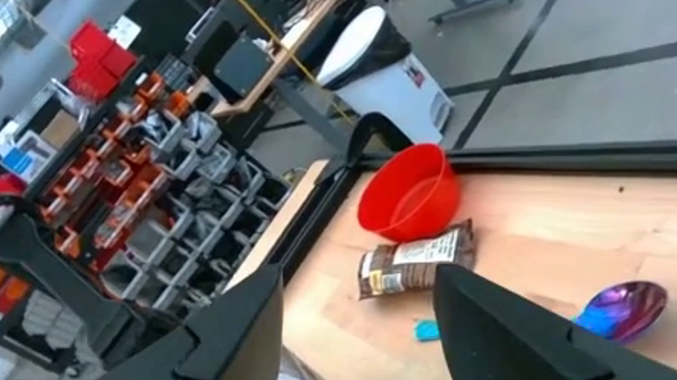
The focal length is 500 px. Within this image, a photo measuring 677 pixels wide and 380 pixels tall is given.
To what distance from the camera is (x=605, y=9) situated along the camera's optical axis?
2096mm

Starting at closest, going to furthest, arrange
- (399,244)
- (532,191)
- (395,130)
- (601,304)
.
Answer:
(601,304), (532,191), (399,244), (395,130)

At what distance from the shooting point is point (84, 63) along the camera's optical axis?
1978 mm

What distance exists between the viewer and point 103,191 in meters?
2.110

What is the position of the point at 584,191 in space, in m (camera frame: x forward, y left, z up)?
(0.411, -0.199, -0.002)

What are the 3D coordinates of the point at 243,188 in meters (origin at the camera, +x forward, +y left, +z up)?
(2.301, 0.447, 0.006)

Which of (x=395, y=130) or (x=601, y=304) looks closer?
(x=601, y=304)

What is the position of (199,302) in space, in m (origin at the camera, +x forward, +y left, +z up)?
(2.214, 0.638, -0.518)

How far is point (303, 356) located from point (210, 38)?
1898 millimetres

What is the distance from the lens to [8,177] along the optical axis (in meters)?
1.937

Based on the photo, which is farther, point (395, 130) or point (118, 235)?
point (118, 235)

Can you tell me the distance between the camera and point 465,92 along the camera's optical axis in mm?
2509

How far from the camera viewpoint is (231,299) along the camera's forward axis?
83mm

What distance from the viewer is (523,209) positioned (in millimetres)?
446

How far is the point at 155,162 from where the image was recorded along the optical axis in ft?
6.961

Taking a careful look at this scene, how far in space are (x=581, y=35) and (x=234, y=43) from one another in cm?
147.8

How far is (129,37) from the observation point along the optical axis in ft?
14.763

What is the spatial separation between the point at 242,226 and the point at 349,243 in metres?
1.739

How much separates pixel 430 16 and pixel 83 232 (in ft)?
8.806

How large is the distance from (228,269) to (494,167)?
1.900 m

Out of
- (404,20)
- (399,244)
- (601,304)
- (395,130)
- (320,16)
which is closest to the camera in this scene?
(601,304)

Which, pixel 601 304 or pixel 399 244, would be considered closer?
pixel 601 304

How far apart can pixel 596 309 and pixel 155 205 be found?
2.099m
